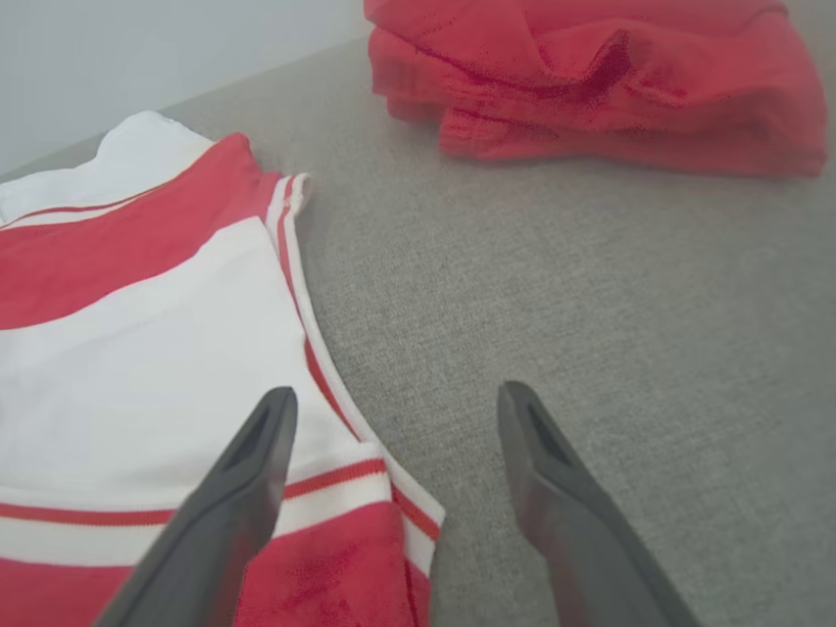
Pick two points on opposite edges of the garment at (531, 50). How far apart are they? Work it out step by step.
True size ≈ 14.8 cm
Opposite edges: (370, 41), (814, 67)
Size in the image = sqrt((814 - 370)^2 + (67 - 41)^2) = 445 px
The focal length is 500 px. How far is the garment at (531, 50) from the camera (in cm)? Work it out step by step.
Distance = focal length * true size / size in the image = 500 * 14.8 / 445 = 16.6 cm
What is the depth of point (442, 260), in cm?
17.3
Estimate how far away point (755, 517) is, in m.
0.11
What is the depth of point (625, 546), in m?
0.07
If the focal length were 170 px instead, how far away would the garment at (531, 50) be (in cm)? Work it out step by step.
Distance = focal length * true size / size in the image = 170 * 14.8 / 445 = 5.7 cm
